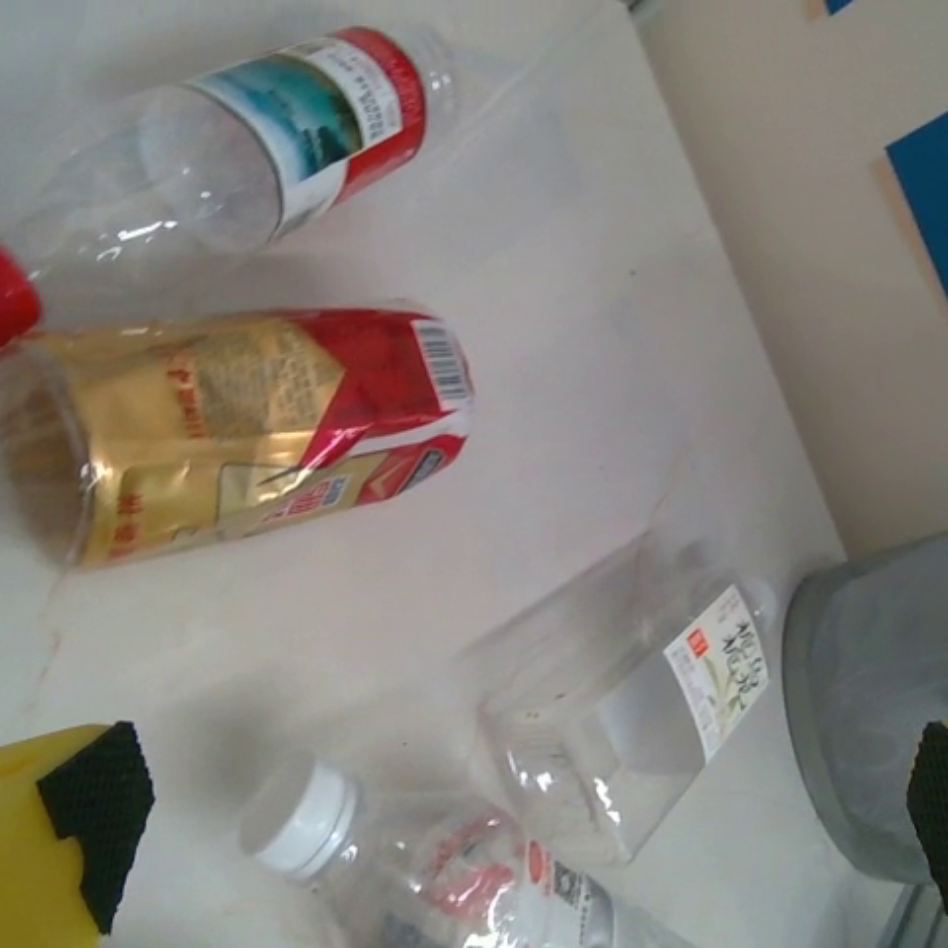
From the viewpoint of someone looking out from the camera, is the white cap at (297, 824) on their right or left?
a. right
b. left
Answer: b. left
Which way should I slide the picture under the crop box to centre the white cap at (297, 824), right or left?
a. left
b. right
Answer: b. right
